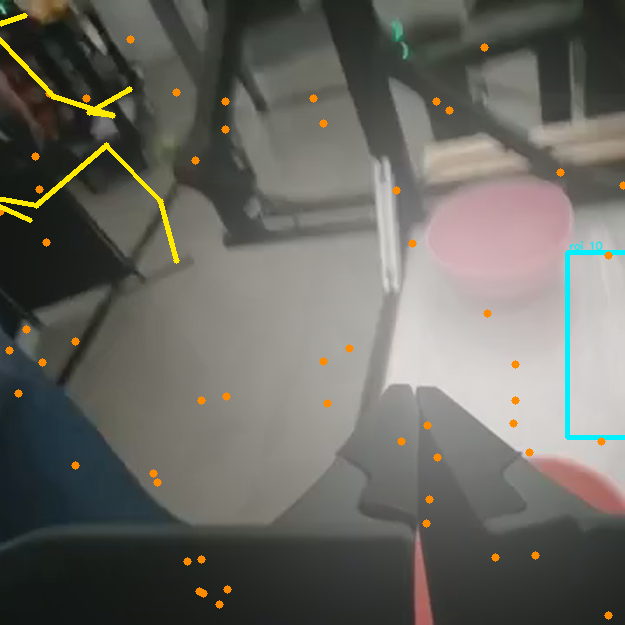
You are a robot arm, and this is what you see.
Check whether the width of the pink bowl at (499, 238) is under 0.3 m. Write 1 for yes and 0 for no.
1
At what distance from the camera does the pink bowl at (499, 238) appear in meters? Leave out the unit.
0.615
